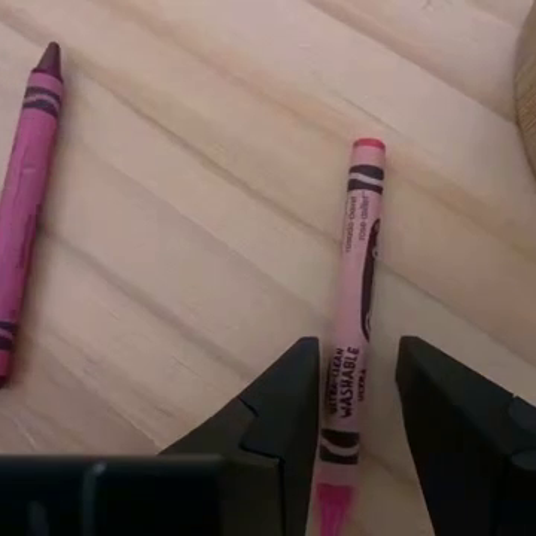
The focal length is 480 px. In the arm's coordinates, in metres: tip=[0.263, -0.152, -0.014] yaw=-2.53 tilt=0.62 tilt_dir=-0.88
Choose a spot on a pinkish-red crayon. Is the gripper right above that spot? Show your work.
Pinkish-red crayon: pixel (349, 283)
Going straight down, the gripper lands at: (366, 353)
Offset right in the picture ≈ -0.005 m
Offset up in the picture ≈ 0.014 m
Picture right, in the arm's axes = (cos(yaw), sin(yaw)) = (cos(-2.53), sin(-2.53)) = (-0.819, -0.574)
Picture up, in the arm's axes = (-sin(yaw), cos(yaw)) = (0.574, -0.819)
Move = offset right * picture right + offset up * picture up = -0.005 * (-0.819, -0.574) + 0.014 * (0.574, -0.819) = (0.012, -0.009) m
Goal = tip + move = (0.263, -0.152) + (0.012, -0.009) = (0.275, -0.161) m
Length of the move = sqrt(0.012^2 + (-0.009)^2) = 0.015 m
Lined up (within 0.02 m)? 0.015 < 0.02, so yes
